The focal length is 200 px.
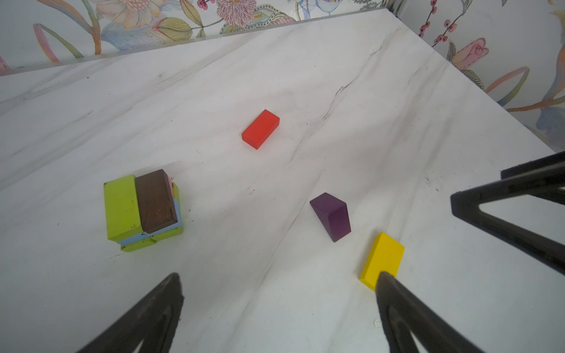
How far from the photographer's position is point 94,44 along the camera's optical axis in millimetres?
386

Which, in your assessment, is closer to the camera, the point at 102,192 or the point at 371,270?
the point at 371,270

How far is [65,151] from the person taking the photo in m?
0.277

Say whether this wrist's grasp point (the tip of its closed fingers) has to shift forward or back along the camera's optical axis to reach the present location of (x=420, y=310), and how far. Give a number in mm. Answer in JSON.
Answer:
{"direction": "back", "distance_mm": 25}

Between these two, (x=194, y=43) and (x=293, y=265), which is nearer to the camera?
(x=293, y=265)

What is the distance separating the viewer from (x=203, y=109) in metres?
0.332

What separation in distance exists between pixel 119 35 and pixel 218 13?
202mm

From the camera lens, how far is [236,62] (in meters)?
0.393

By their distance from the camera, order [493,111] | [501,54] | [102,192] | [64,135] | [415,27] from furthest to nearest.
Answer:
[415,27] → [501,54] → [493,111] → [64,135] → [102,192]

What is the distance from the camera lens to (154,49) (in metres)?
0.393

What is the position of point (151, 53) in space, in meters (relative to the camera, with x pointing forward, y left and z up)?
(0.384, 0.249, 0.214)

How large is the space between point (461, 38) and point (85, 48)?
0.832 metres

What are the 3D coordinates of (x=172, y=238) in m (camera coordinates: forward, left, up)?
(0.237, 0.128, -0.075)

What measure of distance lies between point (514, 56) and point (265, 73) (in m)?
0.525

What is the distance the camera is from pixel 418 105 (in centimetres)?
37.8

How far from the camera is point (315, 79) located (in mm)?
388

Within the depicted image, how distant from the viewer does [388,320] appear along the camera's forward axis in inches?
3.34

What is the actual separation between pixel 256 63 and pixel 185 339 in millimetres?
411

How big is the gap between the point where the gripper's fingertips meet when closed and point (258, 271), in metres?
0.148

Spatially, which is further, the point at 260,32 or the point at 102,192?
the point at 260,32

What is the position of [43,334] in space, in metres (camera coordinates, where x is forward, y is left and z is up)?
(0.190, 0.226, -0.146)

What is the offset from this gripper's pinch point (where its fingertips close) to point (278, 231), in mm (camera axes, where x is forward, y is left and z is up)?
(157, 0, -20)

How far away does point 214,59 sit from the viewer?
1.286ft

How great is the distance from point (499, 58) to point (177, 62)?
2.244ft

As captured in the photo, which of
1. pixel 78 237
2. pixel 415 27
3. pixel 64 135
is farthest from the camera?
pixel 415 27

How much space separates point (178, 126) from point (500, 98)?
683 mm

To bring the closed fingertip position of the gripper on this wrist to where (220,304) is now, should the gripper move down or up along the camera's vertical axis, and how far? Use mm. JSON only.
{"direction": "down", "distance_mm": 82}
